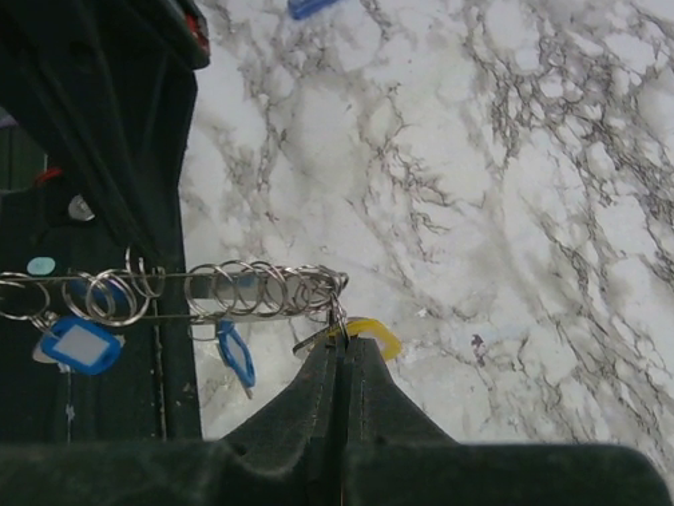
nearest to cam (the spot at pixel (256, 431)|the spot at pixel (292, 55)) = spot at pixel (256, 431)
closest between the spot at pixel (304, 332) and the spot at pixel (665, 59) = spot at pixel (304, 332)
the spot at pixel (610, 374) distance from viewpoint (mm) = 358
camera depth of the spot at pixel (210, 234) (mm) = 452
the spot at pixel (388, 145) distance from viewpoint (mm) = 479
